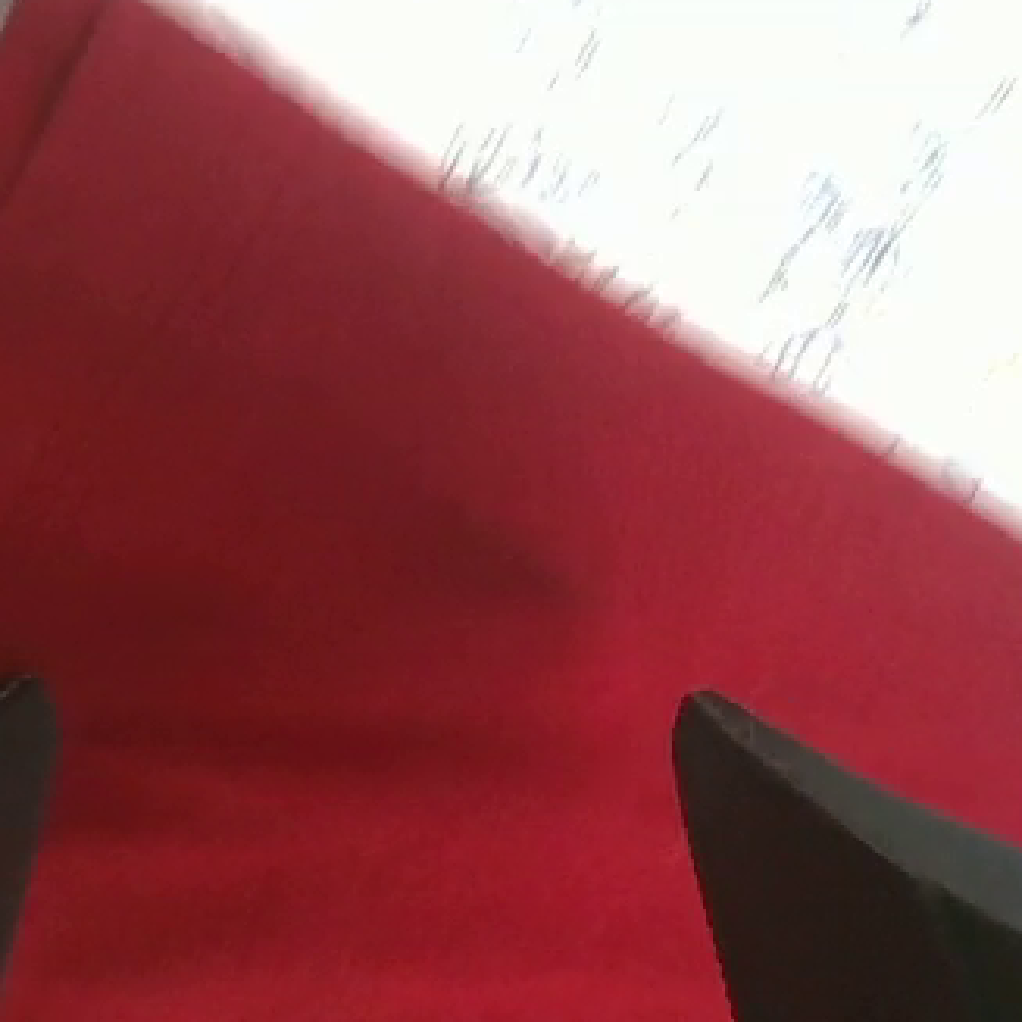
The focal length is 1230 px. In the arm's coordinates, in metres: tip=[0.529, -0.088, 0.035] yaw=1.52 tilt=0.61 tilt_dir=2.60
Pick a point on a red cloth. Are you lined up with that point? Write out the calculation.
Red cloth: pixel (370, 539)
Spot straight below the gripper: (317, 663)
Offset right in the picture ≈ 0.007 m
Offset up in the picture ≈ 0.017 m
Picture right, in the arm's axes = (cos(yaw), sin(yaw)) = (cos(1.52), sin(1.52)) = (0.051, 0.999)
Picture up, in the arm's axes = (-sin(yaw), cos(yaw)) = (-0.999, 0.051)
Move = offset right × picture right + offset up × picture up = 0.007 × (0.051, 0.999) + 0.017 × (-0.999, 0.051) = (-0.017, 0.008) m
Goal = tip + move = (0.529, -0.088) + (-0.017, 0.008) = (0.512, -0.080) m
Distance to move = √((-0.017)² + 0.008²) = 0.019 m
Lined up (within 0.02 m)? 0.019 < 0.02, so yes
